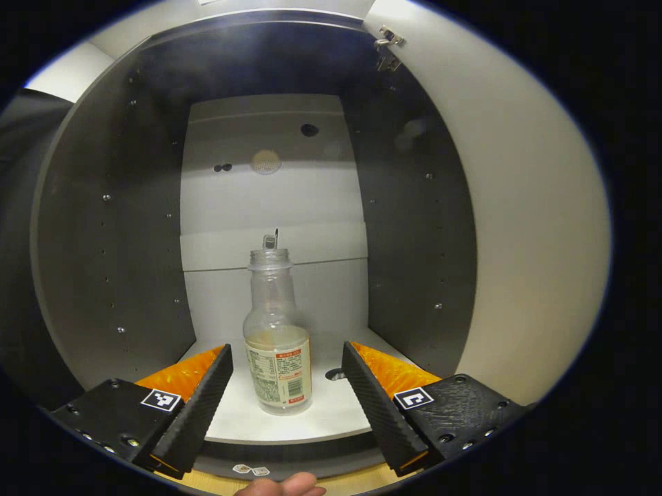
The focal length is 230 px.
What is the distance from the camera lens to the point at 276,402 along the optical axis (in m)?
0.16

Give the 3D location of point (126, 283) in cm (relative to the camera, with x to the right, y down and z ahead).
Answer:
(-22.9, 4.7, 16.7)

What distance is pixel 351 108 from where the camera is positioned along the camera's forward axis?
379 mm

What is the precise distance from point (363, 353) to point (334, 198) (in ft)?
1.11

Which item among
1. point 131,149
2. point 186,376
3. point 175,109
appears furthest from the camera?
point 175,109

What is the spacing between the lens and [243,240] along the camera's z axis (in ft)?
1.22

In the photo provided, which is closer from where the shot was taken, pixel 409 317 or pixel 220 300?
pixel 409 317

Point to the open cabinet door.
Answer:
(527, 240)

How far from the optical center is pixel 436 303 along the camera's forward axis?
0.22 meters

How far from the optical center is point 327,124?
0.42 metres

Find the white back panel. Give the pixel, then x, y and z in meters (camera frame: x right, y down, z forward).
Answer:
(273, 200), at (-0.104, -0.101, 0.388)

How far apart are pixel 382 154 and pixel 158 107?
379 millimetres

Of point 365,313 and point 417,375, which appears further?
point 365,313

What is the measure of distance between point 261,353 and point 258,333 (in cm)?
2.0

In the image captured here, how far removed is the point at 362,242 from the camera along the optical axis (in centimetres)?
41.6

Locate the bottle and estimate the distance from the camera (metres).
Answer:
(276, 337), 0.163 metres

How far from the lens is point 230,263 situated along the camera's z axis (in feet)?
1.19

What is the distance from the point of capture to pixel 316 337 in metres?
0.39

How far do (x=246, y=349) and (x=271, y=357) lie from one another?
0.094 ft

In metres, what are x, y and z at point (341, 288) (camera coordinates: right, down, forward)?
(0.022, 0.087, 0.413)
